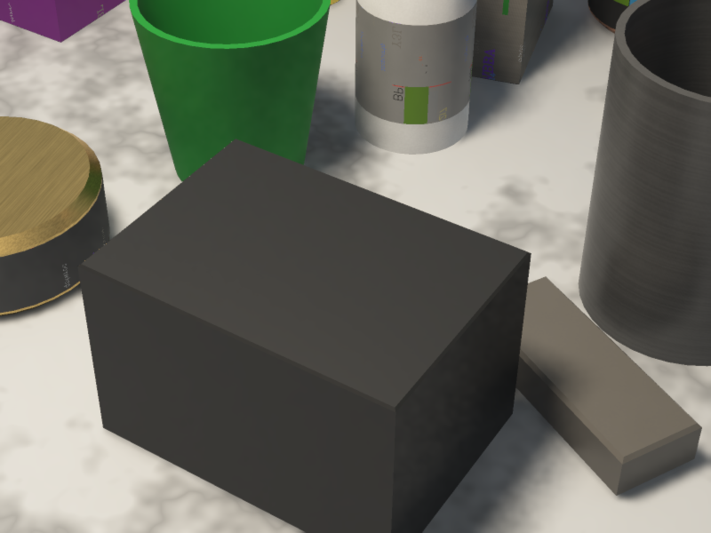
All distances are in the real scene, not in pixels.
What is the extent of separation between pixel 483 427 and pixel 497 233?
11.8 centimetres

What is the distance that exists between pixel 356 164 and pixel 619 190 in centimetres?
14.3

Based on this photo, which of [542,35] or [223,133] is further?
[542,35]

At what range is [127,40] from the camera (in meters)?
0.646

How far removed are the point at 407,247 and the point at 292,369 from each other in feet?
0.198

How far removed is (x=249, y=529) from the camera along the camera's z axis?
426 mm

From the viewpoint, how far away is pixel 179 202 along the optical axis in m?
0.436

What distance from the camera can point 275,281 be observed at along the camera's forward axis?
16.02 inches

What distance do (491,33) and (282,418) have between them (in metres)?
0.267

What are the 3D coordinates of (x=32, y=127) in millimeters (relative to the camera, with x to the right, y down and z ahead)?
(-123, -53, 530)

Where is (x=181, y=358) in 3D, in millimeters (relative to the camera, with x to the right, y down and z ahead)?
(-51, 27, 409)

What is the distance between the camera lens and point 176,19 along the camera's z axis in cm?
55.4

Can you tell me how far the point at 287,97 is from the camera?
0.523 metres

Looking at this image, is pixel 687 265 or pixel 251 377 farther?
pixel 687 265

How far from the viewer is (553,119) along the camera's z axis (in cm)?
59.9

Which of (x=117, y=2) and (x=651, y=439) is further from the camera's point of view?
(x=117, y=2)

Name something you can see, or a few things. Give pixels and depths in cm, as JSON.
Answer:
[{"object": "cup", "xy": [232, 76], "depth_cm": 50.5}, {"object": "box", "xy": [306, 342], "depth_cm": 38.7}]

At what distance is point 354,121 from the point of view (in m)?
0.597
